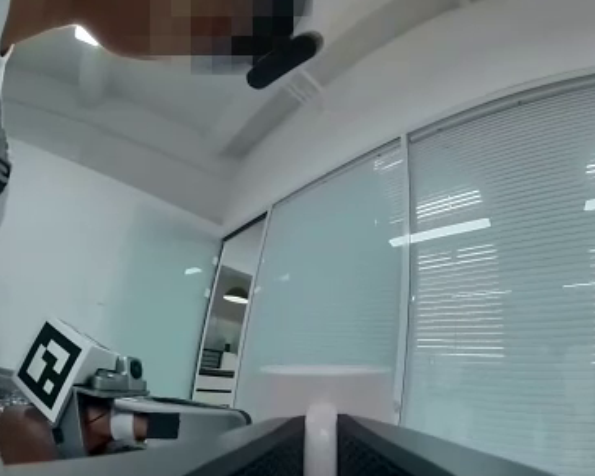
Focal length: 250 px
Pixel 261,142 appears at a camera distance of 11 ft.
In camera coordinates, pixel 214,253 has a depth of 10 ft.
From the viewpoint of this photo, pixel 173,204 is 9 ft away.
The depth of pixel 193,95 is 9 ft.
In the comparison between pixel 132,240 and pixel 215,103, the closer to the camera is pixel 132,240.
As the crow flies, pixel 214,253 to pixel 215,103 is 6 ft.
